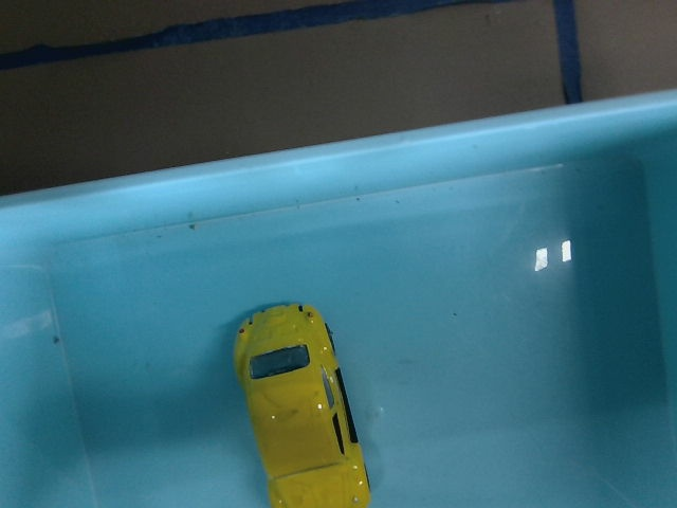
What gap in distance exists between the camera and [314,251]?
9.62 inches

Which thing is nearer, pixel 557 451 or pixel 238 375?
pixel 238 375

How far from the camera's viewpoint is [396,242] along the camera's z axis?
24.4 centimetres

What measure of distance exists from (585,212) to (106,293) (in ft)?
0.796

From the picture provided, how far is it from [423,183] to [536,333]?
9.5 cm

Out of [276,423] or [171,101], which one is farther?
[171,101]

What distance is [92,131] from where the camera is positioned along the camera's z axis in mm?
243

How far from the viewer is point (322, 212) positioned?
0.243 metres

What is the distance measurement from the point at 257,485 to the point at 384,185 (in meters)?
0.164

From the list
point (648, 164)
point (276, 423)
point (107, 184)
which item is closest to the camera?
point (107, 184)

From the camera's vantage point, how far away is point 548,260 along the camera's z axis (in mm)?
245

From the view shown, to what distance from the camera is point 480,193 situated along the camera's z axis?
243 millimetres

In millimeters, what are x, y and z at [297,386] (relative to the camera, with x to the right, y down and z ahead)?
(-18, 58, 211)

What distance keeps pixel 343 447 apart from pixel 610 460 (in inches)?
5.65

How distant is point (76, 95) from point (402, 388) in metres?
0.219

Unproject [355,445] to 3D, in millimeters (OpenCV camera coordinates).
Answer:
(8, 90, 230)

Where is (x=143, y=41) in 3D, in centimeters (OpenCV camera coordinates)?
(-9.7, -10.4, 24.1)

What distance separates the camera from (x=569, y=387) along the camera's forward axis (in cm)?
24.8

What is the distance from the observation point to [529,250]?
0.802 feet

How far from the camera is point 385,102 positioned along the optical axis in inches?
9.51

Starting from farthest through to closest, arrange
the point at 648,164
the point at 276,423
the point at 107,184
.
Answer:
the point at 648,164 → the point at 276,423 → the point at 107,184

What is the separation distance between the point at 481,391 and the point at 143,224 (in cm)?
18.5

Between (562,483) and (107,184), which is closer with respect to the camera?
(107,184)
